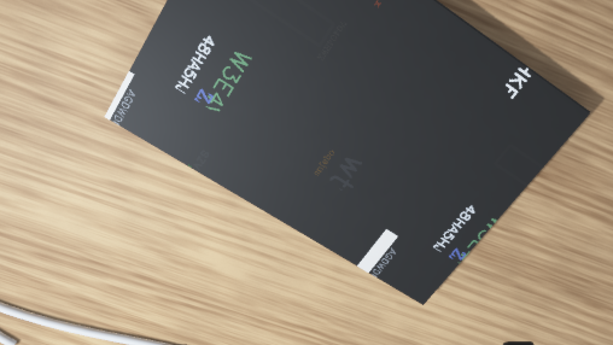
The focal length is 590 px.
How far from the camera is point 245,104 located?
13.60 inches

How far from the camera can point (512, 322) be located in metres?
0.412

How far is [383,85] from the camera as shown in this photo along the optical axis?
337 mm

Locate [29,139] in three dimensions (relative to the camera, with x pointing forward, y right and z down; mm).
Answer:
(377, -174, -21)

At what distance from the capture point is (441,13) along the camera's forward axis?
12.65 inches

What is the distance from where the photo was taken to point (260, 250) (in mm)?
399

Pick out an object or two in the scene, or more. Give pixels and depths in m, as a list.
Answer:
- book (345, 110): 0.344 m

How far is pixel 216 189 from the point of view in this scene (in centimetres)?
38.4

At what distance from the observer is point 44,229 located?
0.401 m

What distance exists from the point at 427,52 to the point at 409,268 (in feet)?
0.460

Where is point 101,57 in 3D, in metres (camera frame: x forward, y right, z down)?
(0.355, -0.122, -0.069)

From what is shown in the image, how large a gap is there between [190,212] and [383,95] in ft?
0.491

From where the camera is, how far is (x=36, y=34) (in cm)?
35.2
